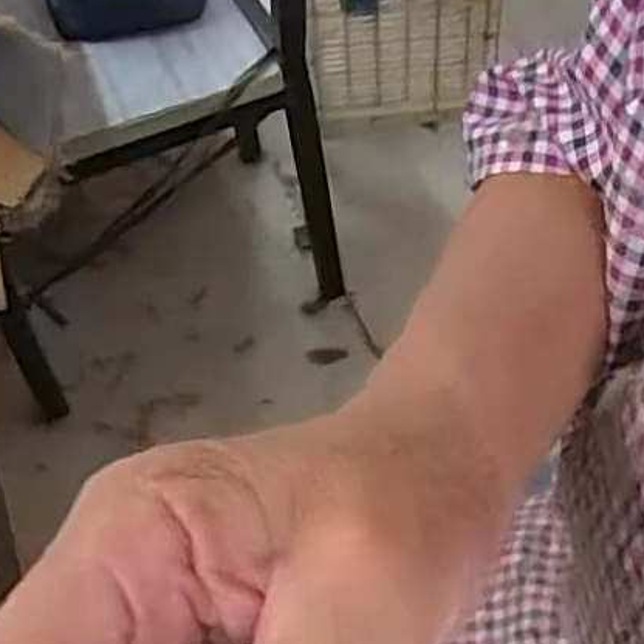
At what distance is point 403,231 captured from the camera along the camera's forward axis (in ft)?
4.274

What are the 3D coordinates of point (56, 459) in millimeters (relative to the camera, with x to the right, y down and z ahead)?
(-300, 153, 1132)

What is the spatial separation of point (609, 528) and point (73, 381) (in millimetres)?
1045

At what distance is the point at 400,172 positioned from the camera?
1.491 metres

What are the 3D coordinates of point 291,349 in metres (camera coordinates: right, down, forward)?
(-0.038, 0.033, 1.241)

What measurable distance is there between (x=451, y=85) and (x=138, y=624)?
134.1cm

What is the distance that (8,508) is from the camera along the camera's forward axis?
43.12 inches

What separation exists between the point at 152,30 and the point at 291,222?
42.2 centimetres

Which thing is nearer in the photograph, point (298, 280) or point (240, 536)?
point (240, 536)

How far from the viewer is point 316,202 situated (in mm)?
1139

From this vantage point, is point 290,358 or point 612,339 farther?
point 290,358

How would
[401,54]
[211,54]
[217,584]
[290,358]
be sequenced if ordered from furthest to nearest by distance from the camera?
[401,54]
[290,358]
[211,54]
[217,584]

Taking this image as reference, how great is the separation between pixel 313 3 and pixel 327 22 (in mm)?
52

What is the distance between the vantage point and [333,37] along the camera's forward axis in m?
1.345

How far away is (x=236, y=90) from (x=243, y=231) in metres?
0.363

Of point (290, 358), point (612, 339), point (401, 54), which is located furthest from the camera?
point (401, 54)

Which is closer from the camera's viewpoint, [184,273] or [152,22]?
[152,22]

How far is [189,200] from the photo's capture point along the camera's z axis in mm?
1243

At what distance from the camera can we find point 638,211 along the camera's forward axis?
0.271 meters

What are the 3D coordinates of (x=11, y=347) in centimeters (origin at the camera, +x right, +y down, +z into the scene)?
(-34.4, 2.5, 109.8)

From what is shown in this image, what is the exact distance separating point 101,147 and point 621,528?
0.776 metres

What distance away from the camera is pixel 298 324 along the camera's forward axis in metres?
1.272

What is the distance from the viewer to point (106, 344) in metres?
1.246
